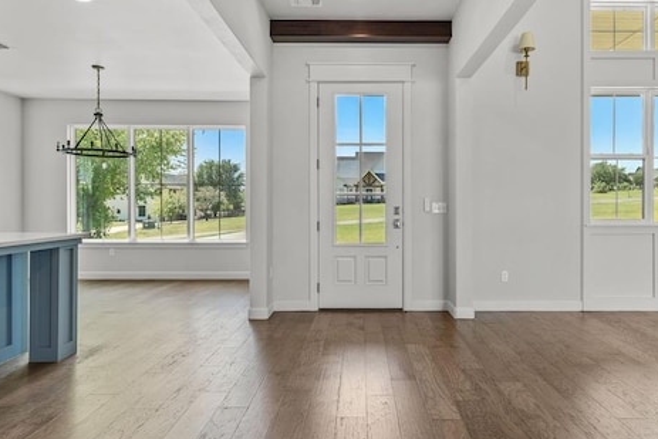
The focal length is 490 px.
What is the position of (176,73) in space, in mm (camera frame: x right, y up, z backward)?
(-2005, 1947, -6595)

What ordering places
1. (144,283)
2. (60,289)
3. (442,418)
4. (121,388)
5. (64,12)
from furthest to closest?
(144,283)
(64,12)
(60,289)
(121,388)
(442,418)

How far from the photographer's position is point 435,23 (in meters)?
4.95

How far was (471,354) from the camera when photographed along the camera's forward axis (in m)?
3.61

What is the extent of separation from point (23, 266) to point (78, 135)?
5.01 metres

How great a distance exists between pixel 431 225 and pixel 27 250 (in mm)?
3596

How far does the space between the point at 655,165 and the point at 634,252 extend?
0.97 meters

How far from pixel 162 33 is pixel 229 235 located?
3774mm

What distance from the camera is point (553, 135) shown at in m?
4.96

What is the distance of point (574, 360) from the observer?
11.2ft

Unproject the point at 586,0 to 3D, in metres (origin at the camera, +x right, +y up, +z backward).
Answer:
(2.68, 2.28, -4.89)

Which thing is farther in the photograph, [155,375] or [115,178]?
[115,178]

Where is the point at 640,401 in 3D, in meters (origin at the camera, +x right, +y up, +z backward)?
(1.78, -1.04, -2.69)

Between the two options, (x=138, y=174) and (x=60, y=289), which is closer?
(x=60, y=289)

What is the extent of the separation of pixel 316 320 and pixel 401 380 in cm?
182

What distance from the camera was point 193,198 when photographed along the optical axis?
8.19 m

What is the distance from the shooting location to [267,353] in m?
3.78

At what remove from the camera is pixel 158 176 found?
26.8ft

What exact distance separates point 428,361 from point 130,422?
194 cm

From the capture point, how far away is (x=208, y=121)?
804 cm

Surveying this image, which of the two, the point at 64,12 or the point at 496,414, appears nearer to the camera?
the point at 496,414

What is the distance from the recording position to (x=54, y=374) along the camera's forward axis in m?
3.43

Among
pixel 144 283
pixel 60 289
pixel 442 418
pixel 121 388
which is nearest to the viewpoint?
pixel 442 418
